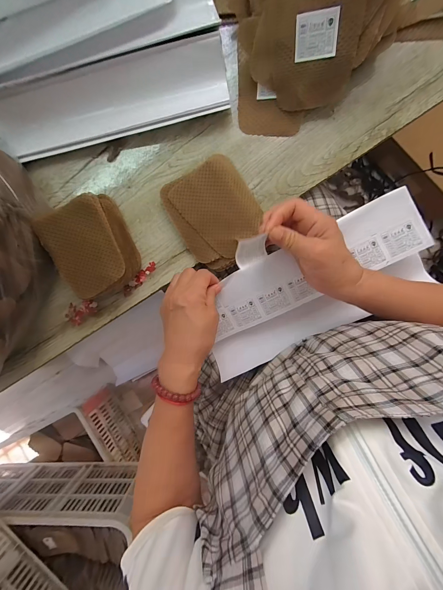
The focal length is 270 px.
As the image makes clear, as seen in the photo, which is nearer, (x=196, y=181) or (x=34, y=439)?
(x=196, y=181)

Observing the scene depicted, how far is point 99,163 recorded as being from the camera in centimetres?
39.3

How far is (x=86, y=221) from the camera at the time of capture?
0.346 meters

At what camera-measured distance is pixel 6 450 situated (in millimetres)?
987

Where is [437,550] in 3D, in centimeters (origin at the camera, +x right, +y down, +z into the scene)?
(11.2, 13.3, 13.9)

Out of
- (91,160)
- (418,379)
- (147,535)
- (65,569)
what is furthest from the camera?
(65,569)

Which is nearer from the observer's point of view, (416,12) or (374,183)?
(416,12)

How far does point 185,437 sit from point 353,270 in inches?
10.93

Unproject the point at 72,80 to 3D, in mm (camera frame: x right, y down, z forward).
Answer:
(-207, -298, 371)

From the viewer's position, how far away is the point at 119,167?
1.279ft

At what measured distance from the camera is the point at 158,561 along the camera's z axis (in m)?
0.229

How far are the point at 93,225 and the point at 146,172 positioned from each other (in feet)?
0.367

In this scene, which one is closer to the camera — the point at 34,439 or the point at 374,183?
the point at 374,183

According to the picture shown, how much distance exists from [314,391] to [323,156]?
0.309m

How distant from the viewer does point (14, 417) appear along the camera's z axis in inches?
44.06

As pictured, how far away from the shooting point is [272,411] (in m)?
0.240

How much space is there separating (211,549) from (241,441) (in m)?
0.078

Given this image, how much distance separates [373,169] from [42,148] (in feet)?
2.893

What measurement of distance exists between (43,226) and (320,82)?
0.394 m

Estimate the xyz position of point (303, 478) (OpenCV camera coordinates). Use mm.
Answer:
(60, 135, 195)

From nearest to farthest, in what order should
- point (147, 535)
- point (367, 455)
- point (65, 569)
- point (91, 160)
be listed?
point (367, 455), point (147, 535), point (91, 160), point (65, 569)

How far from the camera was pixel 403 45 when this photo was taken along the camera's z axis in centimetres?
34.2

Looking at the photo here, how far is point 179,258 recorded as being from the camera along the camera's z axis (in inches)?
15.52
